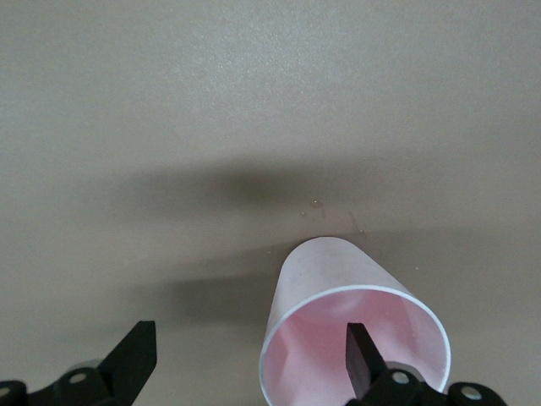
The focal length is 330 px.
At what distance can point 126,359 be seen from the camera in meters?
0.121

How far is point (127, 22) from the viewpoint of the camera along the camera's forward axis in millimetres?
166

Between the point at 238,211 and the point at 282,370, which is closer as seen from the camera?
the point at 282,370

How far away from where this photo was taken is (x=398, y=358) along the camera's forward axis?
15.6cm

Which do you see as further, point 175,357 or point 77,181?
point 175,357

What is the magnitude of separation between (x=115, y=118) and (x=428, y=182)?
0.181 m

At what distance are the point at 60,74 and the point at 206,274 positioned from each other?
136 mm

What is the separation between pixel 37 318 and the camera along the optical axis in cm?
21.0

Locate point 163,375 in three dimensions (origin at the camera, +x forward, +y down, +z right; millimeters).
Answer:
(223, 115, -75)

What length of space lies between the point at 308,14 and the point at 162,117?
3.69 inches

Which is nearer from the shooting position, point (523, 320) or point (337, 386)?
point (337, 386)

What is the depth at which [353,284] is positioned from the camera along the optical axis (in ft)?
0.413

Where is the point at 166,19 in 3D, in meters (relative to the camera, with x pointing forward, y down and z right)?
(0.166, -0.095, -0.054)

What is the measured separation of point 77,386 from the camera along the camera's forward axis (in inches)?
3.92

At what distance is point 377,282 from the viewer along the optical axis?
13.1 centimetres

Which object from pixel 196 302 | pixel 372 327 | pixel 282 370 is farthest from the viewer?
pixel 196 302

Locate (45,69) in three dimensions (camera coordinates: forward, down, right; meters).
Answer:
(0.171, -0.072, -0.120)

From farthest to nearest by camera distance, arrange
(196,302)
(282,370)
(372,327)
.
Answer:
1. (196,302)
2. (372,327)
3. (282,370)

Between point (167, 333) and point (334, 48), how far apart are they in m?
0.199

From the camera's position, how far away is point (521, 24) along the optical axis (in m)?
0.170

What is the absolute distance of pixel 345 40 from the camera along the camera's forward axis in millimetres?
170

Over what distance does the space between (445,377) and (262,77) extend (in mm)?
162
